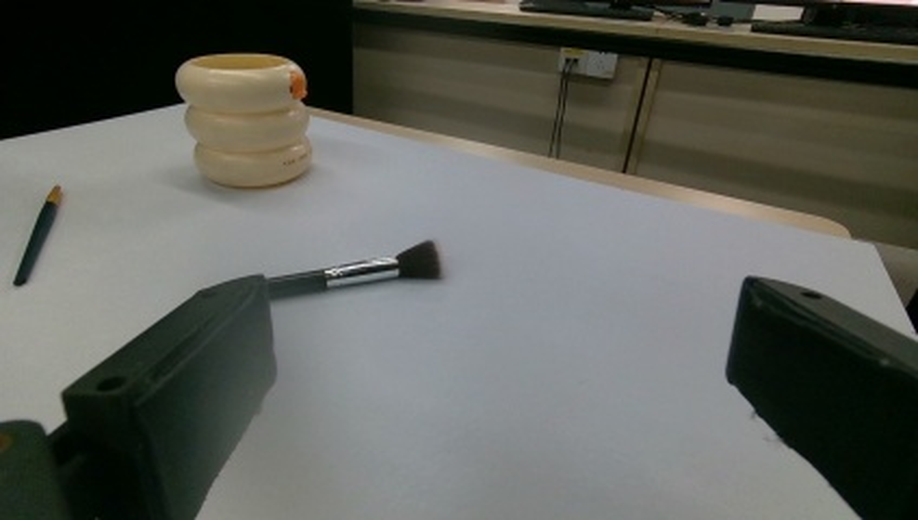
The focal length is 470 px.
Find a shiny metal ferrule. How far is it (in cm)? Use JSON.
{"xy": [373, 269], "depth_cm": 29.8}
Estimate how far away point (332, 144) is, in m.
0.53
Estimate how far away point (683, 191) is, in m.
0.51
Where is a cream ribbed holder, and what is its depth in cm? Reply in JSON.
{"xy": [241, 89], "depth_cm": 36.6}
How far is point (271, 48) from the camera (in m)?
1.25
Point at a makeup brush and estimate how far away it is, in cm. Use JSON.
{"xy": [416, 263], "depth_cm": 30.4}
